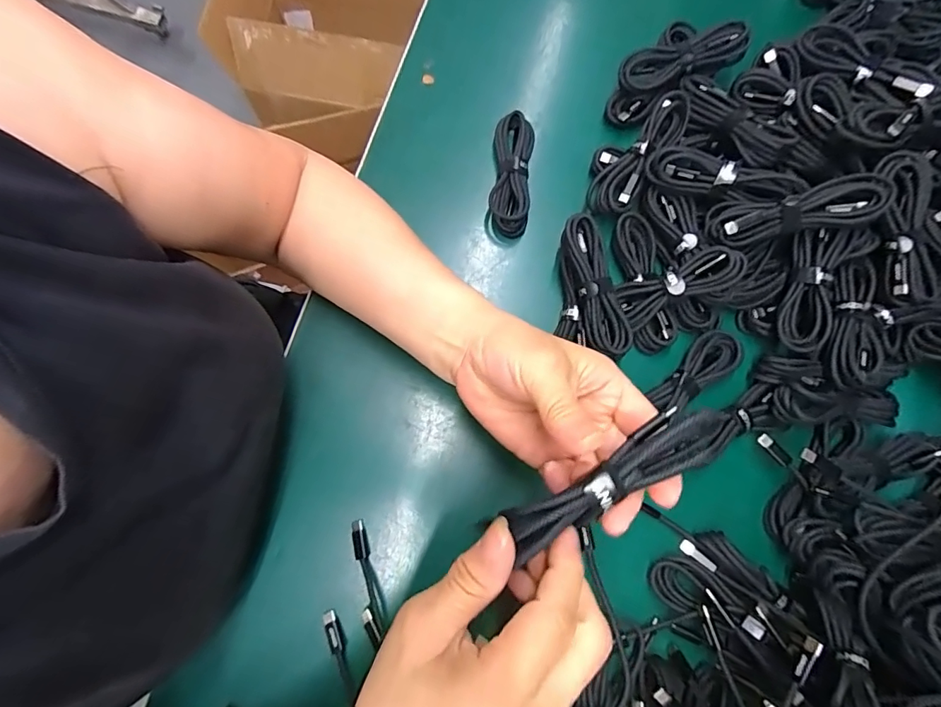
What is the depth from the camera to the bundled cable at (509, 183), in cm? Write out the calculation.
Opposite edges: (516, 110), (506, 240)
Physical size parallel to the image plane ≈ 11.2 cm
Size in pixels = √((516 − 506)² + (240 − 110)²) = 130 px
Focal length ≈ 480 px
Depth = focal length × physical size ÷ size in pixels = 480 × 11.2 ÷ 130 = 41.4 cm
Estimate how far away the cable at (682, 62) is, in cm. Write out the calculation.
Opposite edges: (603, 116), (746, 26)
Physical size parallel to the image plane ≈ 14.6 cm
Size in pixels = √((746 − 603)² + (116 − 26)²) = 169 px
Depth = focal length × physical size ÷ size in pixels = 480 × 14.6 ÷ 169 = 41.5 cm
